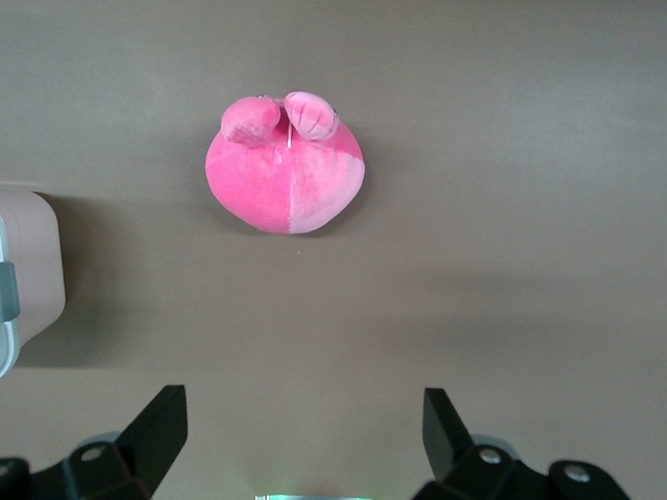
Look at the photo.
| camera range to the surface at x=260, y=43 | 20.6 inches |
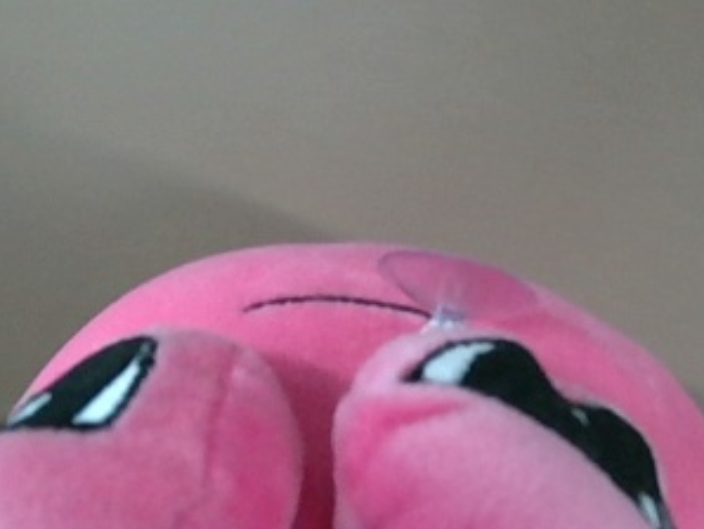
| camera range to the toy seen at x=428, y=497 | 4.5 inches |
